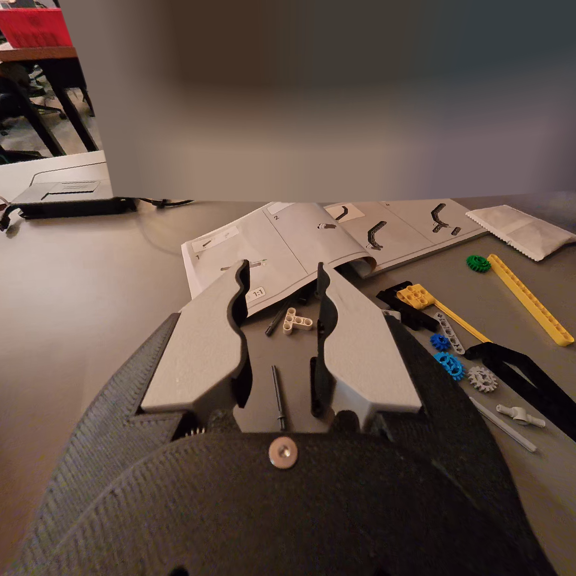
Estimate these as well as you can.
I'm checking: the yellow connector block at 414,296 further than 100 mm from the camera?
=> Yes.
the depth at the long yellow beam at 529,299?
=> I'd estimate 22.1 cm.
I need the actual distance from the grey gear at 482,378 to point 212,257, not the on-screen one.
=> Roughly 25.5 cm in a straight line.
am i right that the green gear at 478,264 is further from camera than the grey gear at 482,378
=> Yes.
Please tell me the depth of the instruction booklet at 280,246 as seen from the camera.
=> Its depth is about 24.2 cm.
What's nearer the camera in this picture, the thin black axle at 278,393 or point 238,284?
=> Should be point 238,284.
